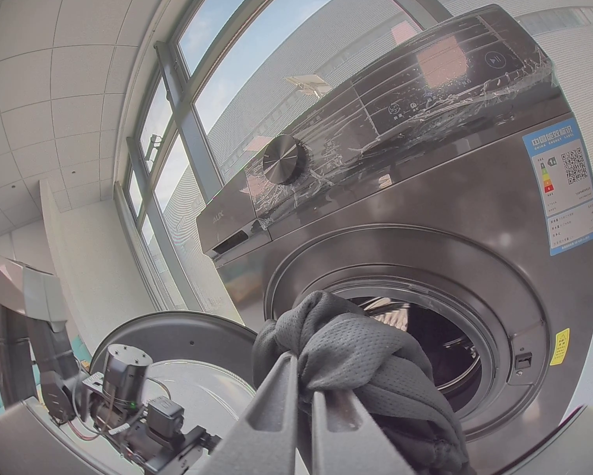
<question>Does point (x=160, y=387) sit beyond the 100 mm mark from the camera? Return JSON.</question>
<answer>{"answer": true}</answer>
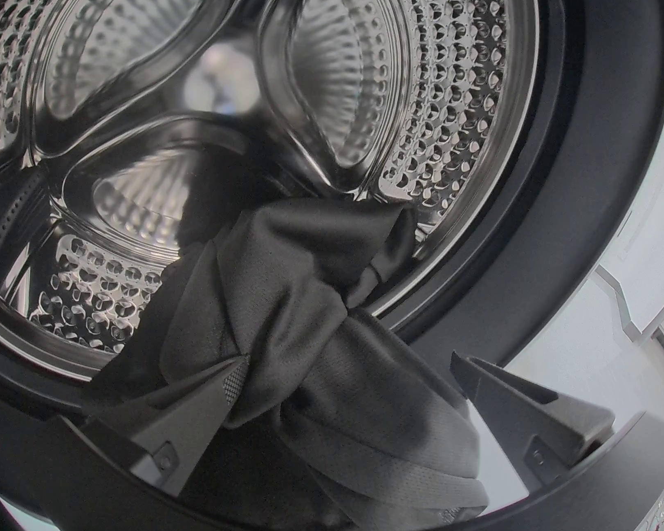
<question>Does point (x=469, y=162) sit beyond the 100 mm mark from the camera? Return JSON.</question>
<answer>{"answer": true}</answer>
